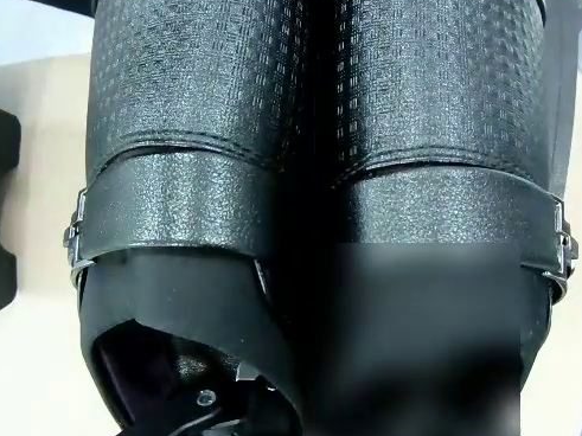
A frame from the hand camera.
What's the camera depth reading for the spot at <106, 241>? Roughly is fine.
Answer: roughly 11 cm
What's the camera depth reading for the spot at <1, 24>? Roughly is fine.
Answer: roughly 129 cm
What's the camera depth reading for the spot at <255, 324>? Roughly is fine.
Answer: roughly 10 cm
